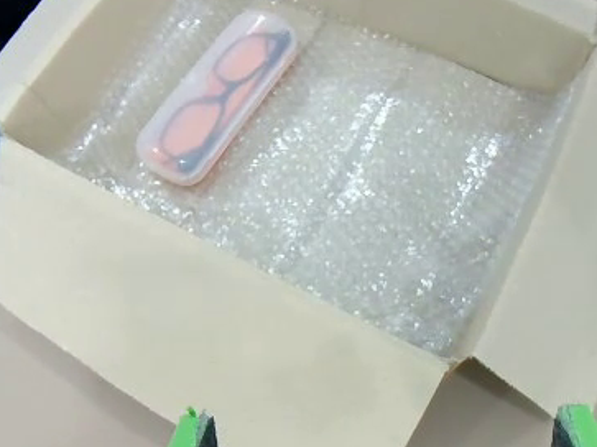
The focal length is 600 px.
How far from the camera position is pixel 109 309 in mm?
382

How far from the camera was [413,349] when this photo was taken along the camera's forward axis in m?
0.306

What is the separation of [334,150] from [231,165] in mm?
81

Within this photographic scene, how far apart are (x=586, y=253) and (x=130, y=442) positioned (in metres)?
0.338

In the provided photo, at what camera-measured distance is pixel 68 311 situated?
1.304 feet

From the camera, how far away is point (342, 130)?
0.464 m

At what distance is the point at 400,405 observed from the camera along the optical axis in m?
0.314

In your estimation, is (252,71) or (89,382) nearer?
(89,382)

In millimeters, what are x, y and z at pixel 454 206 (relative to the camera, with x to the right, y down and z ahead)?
(115, -13, 429)

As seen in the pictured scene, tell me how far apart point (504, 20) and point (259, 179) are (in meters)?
0.222

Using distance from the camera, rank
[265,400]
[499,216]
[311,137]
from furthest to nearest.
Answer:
[311,137], [499,216], [265,400]

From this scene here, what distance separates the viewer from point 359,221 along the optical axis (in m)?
0.432

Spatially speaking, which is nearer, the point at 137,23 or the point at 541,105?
the point at 541,105

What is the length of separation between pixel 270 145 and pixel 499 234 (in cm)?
18.7

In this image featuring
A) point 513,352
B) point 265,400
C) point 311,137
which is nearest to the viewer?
point 513,352

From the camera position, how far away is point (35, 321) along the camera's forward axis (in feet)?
1.358

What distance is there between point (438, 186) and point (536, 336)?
15.6cm

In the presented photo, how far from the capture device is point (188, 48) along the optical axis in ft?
1.655

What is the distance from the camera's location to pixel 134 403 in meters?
0.413

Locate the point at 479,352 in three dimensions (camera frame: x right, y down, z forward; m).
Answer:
(0.093, 0.067, 0.293)

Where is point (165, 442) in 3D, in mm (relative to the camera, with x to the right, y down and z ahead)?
(-98, 155, 399)

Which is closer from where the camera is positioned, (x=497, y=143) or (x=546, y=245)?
(x=546, y=245)

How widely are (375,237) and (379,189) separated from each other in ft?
0.126
